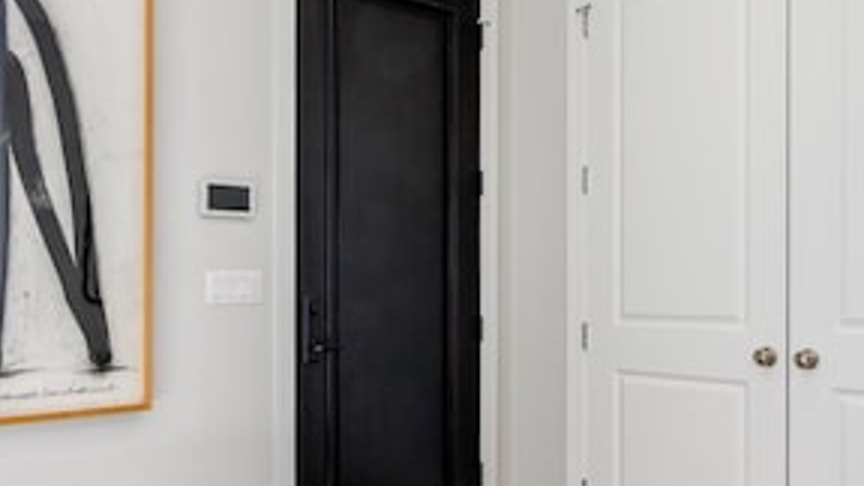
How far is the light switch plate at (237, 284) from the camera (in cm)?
284.8
